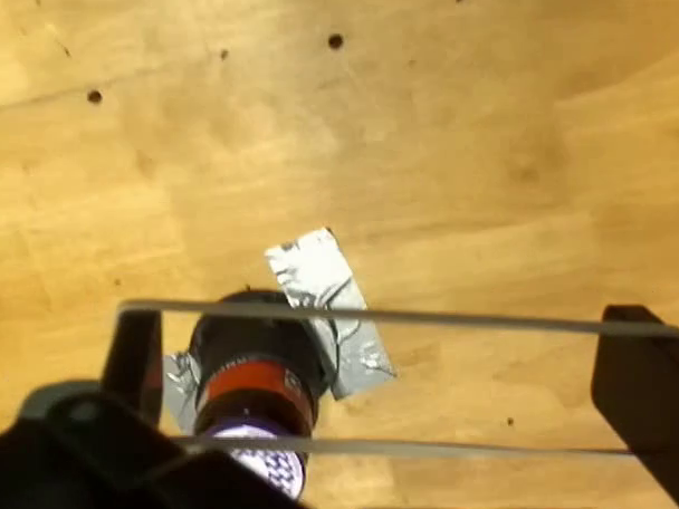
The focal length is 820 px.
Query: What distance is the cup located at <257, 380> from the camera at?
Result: About 0.493 m
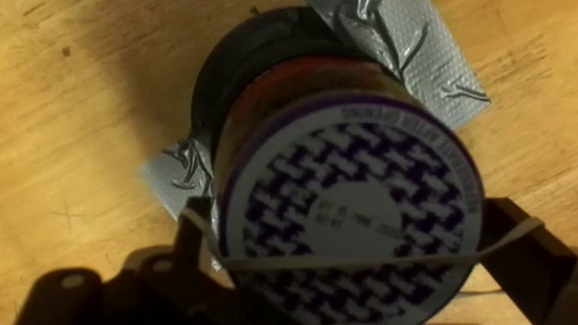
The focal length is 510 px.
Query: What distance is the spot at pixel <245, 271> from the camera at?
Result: About 0.129 m
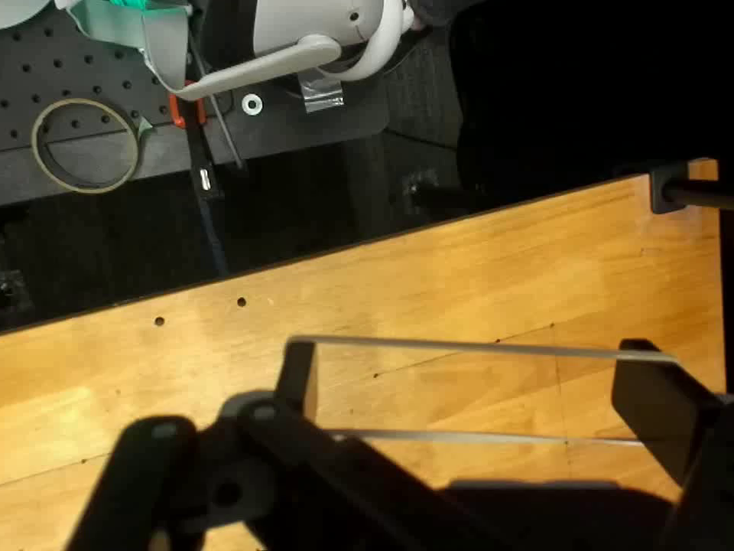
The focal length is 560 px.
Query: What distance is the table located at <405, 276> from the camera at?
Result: About 0.587 m
